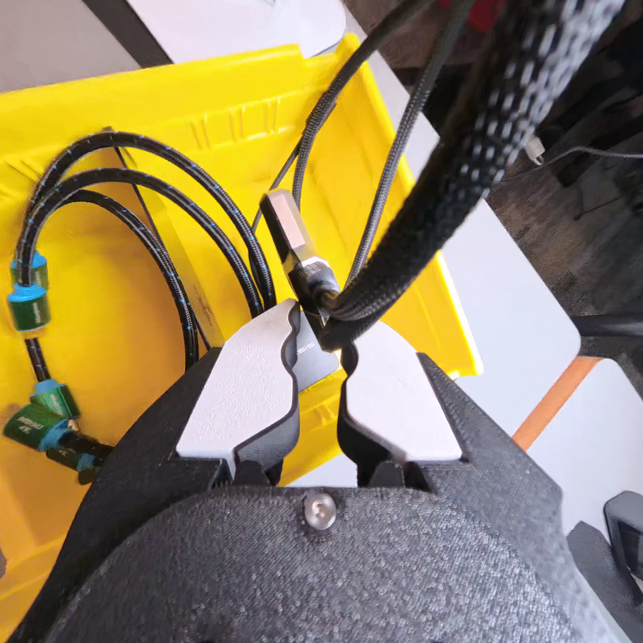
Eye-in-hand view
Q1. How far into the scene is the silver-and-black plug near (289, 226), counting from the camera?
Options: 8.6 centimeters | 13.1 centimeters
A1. 13.1 centimeters

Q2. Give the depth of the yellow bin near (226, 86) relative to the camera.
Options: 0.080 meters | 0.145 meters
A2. 0.145 meters

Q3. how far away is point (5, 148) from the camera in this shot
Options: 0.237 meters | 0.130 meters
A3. 0.130 meters

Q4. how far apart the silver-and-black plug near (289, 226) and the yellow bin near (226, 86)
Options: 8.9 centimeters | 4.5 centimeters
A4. 8.9 centimeters

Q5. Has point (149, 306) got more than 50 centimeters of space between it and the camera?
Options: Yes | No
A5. No

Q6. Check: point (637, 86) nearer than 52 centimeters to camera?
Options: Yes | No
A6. No

